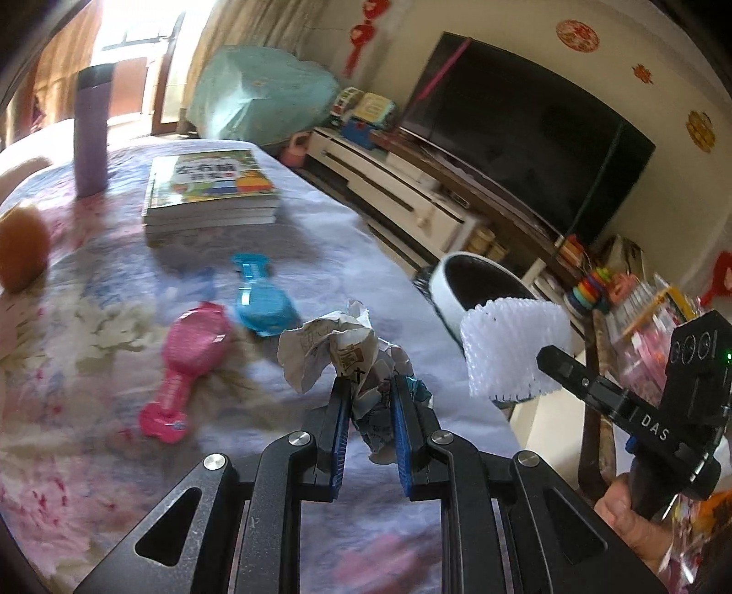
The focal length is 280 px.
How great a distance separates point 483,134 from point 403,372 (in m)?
1.399

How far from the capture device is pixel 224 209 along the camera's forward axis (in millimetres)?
260

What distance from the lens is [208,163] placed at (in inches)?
11.90

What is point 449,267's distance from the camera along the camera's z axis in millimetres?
354

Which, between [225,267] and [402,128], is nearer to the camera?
[225,267]

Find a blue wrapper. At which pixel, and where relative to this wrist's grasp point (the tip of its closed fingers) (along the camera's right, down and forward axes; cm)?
(260, 296), offset (-8.2, -4.8, 7.2)

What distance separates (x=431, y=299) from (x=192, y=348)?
0.807ft

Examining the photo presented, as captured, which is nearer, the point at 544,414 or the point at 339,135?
the point at 544,414

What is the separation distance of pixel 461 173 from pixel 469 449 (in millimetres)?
1313

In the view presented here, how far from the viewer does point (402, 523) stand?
0.458 ft

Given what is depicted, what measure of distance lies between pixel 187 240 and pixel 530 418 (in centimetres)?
97.1

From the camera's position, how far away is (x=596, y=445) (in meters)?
0.331

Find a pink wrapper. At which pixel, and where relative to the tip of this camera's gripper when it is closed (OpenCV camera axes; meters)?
(188, 361), offset (-0.112, -0.005, 0.017)

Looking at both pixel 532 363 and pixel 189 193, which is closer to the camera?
pixel 532 363

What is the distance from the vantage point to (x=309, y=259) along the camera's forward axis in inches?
10.91

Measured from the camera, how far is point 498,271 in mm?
398

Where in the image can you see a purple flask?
(92,133)

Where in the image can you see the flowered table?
(92,366)

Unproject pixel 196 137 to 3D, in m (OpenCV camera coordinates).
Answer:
(-1.271, -1.292, 1.489)

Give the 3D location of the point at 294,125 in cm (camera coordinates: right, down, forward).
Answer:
(-45.7, -114.1, 139.9)

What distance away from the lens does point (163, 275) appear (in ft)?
0.647
